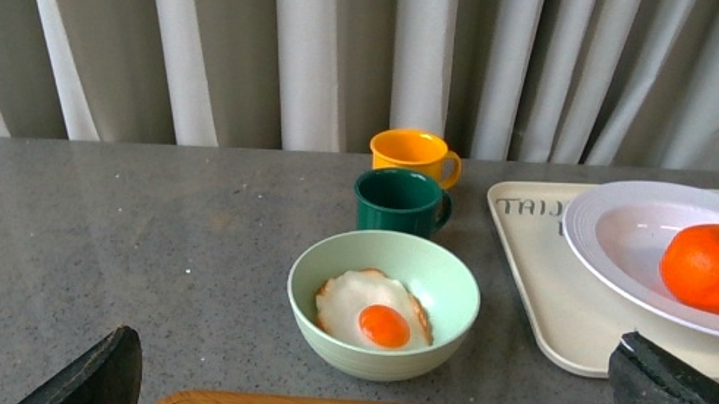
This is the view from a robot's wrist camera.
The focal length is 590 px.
Could you estimate how far the fried egg is from the fingertips of the gripper? Answer: Roughly 0.324 m
Please estimate the fingertips' distance from the orange located at (715, 267). Answer: Roughly 0.435 m
How far is the pale green bowl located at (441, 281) from where the fingertips are? Answer: Roughly 0.346 m
